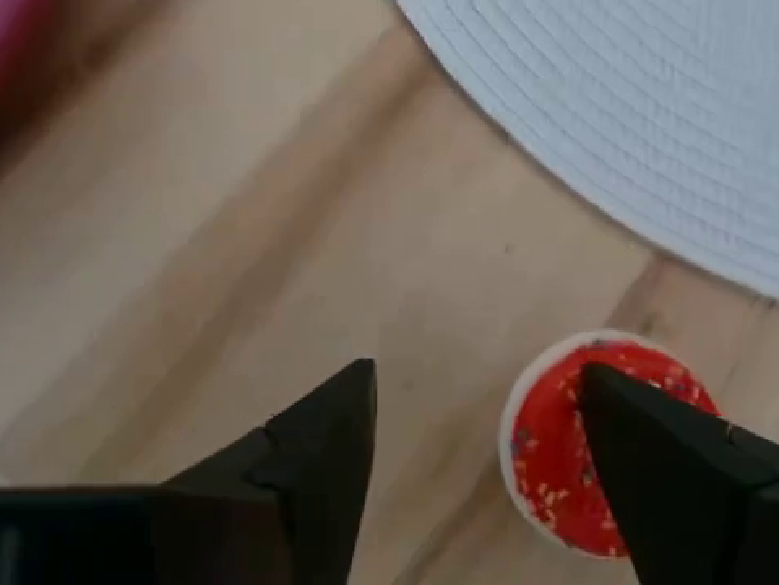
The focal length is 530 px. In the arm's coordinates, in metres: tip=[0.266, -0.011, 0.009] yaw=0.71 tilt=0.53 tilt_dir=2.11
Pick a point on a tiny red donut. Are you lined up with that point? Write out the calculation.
Tiny red donut: pixel (554, 459)
Going straight down, the gripper lands at: (468, 390)
Offset right in the image ≈ 0.015 m
Offset up in the image ≈ -0.014 m
Image right, in the arm's axes = (cos(yaw), sin(yaw)) = (cos(0.71), sin(0.71)) = (0.758, 0.652)
Image up, in the arm's axes = (-sin(yaw), cos(yaw)) = (-0.652, 0.758)
Move = offset right × image right + offset up × image up = 0.015 × (0.758, 0.652) + (-0.014) × (-0.652, 0.758) = (0.020, -0.001) m
Goal = tip + move = (0.266, -0.011) + (0.020, -0.001) = (0.286, -0.012) m
Length of the move = √(0.020² + (-0.001)²) = 0.02002 m
Lined up (within 0.02 m)? 0.02002 ≥ 0.02, so no
